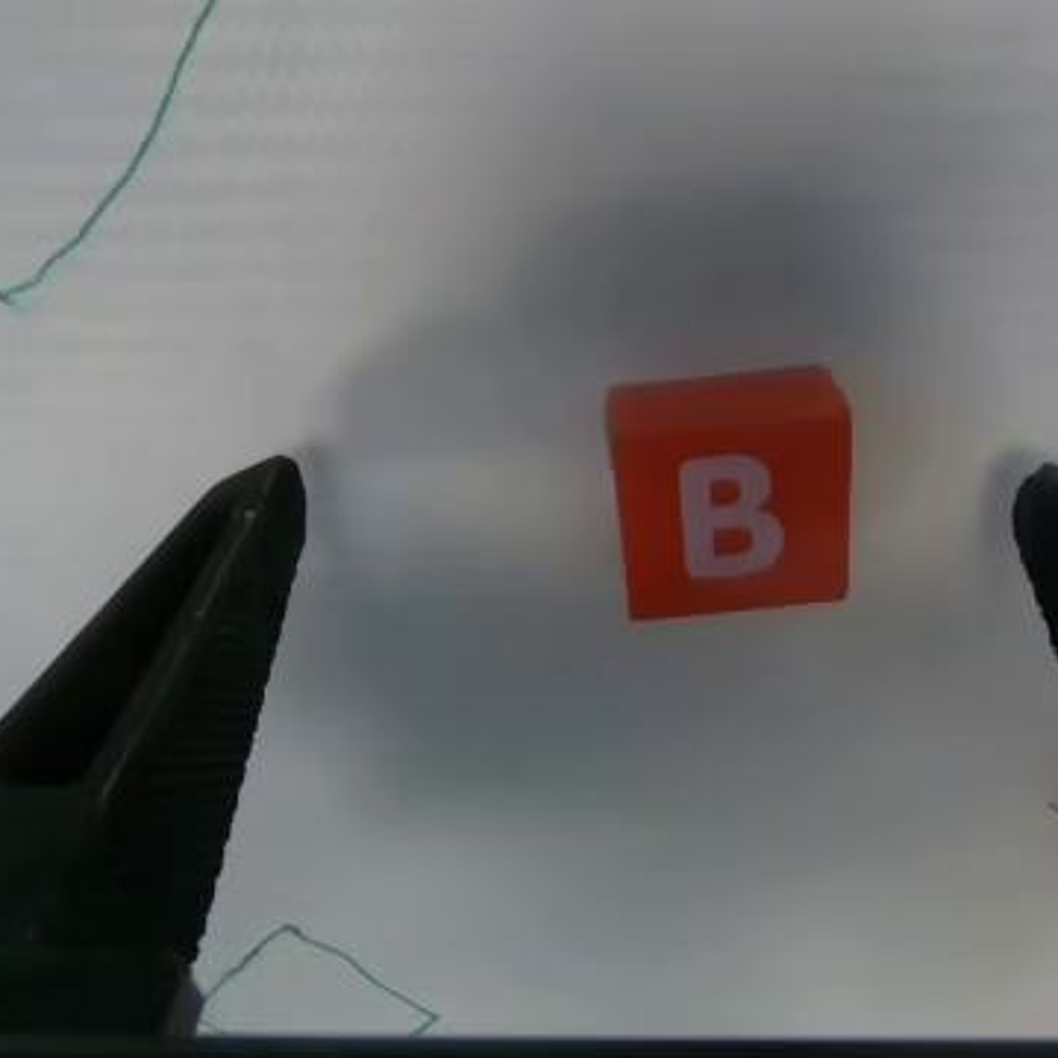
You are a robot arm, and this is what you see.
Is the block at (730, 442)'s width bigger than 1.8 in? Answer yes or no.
No.
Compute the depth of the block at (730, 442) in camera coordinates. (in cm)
11.6 cm.
